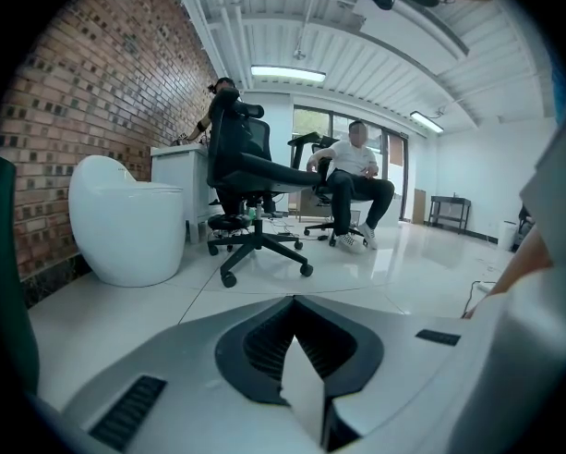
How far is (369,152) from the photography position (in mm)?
1255

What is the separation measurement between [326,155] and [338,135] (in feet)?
8.159

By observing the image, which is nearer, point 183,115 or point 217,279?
point 217,279

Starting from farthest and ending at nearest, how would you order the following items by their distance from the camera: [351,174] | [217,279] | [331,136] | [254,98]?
[331,136], [254,98], [351,174], [217,279]

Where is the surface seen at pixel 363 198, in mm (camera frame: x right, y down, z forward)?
(711, -253, 1112)

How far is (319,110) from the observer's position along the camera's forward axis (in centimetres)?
264.8

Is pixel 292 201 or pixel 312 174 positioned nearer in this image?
pixel 312 174

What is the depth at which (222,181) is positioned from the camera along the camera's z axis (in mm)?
580

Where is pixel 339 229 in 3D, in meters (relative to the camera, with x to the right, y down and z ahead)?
(0.440, 0.023, 1.038)

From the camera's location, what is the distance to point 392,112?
2303 mm

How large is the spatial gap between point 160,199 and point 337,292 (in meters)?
0.826

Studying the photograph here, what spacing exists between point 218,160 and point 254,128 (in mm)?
659

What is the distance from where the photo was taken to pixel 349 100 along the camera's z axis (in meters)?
2.254

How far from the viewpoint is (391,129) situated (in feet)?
9.108

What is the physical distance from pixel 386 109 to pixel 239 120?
384.3 cm

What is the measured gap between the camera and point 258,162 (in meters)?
0.472

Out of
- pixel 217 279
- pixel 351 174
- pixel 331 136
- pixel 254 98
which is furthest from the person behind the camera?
pixel 331 136

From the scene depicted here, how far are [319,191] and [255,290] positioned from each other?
1.051 meters

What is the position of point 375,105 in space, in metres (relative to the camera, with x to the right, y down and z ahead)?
(2.190, -2.906, 2.273)

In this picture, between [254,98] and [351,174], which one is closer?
[351,174]

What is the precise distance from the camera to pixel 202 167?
3.461 feet

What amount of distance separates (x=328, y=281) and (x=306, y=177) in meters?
0.514

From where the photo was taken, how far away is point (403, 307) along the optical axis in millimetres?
406
